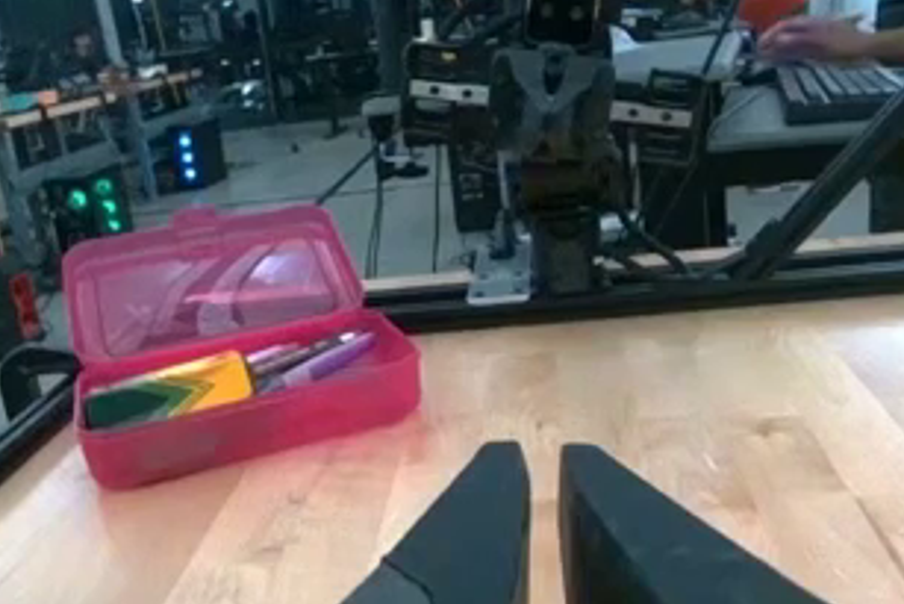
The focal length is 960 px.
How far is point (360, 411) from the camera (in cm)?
60.0
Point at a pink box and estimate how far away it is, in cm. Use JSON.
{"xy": [210, 284], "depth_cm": 72.4}
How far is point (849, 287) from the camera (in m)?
0.72
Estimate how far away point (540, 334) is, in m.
0.73
